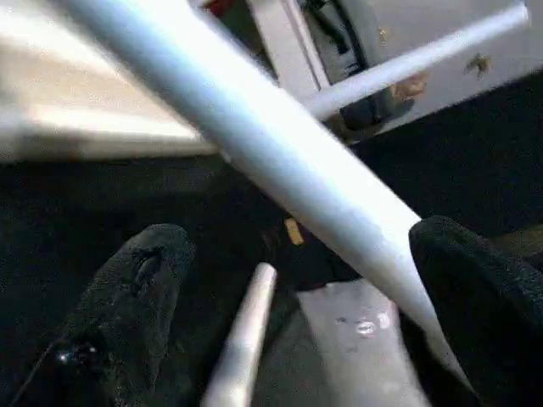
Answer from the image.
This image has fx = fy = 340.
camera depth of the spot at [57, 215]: 21.5cm.
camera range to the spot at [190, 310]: 30.6cm.
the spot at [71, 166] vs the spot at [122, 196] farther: The spot at [122, 196].
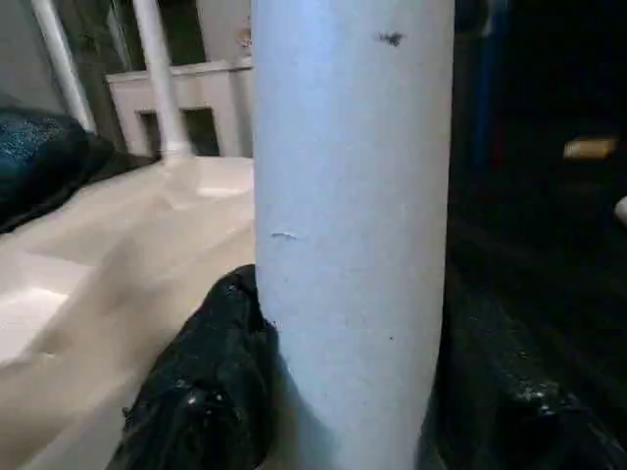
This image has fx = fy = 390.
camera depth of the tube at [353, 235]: 6.7cm.
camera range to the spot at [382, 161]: 6.5cm.
